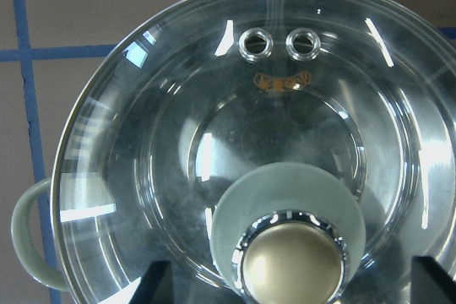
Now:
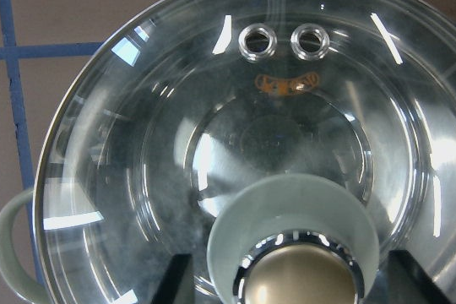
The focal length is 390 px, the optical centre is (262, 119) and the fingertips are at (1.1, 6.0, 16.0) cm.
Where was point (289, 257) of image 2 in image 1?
[282, 234]
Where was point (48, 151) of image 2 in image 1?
[64, 148]
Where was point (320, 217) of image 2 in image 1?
[311, 200]
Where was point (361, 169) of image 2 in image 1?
[355, 164]
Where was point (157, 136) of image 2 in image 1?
[164, 128]
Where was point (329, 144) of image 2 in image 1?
[325, 141]
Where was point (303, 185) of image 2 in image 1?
[296, 171]
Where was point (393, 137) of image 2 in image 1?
[384, 134]
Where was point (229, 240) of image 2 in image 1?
[229, 222]
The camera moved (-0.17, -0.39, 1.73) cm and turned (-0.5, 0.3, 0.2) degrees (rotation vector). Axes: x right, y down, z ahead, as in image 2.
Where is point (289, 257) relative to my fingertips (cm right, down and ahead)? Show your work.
Same point in image 1: (282, 234)
Lens distortion: small
Without the rotation = (282, 234) rotated by (0.5, -0.3, -0.2) degrees = (280, 230)
Disparity in y = 230 − 257 = -27 px
Pixels from centre = 230 − 119 = 111 px
Depth = (focal length × move down − pixels from centre × move ahead) / disparity = (390 × (-0.39) − 111 × 1.73) / (-27) = (-152.1 − 192.03) / (-27) = -344.13 / (-27) = 12.7 cm
Right of the camera = (x − centre x) × depth / focal length = (289 − 262) × 12.7 / 390 = 0.9 cm
Down from the camera = (y − centre y) × depth / focal length = (257 − 119) × 12.7 / 390 = 4.5 cm
From the fingertips = (right, down, depth) − fingertips = (0.9, 4.5, 12.7) − (1.1, 6.0, 16.0) = (-0.2, -1.5, -3.3) cm
Between the fingers? maybe
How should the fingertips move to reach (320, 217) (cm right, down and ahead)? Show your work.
Same point in image 1: (311, 200)
Lens distortion: small
Without the rotation = (311, 200) rotated by (0.5, -0.3, -0.2) degrees = (309, 196)
Disparity in y = 196 − 217 = -21 px
Pixels from centre = 196 − 119 = 77 px
Depth = (focal length × move down − pixels from centre × move ahead) / disparity = (390 × (-0.39) − 77 × 1.73) / (-21) = (-152.1 − 133.21) / (-21) = -285.31 / (-21) = 13.6 cm
Right of the camera = (x − centre x) × depth / focal length = (320 − 262) × 13.6 / 390 = 2.0 cm
Down from the camera = (y − centre y) × depth / focal length = (217 − 119) × 13.6 / 390 = 3.4 cm
From the fingertips = (right, down, depth) − fingertips = (2.0, 3.4, 13.6) − (1.1, 6.0, 16.0) = (0.9, -2.6, -2.4) cm
Between the fingers? no
